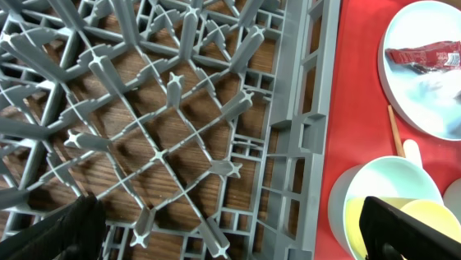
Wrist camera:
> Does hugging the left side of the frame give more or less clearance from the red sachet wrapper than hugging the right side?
more
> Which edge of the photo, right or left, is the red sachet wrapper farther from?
left
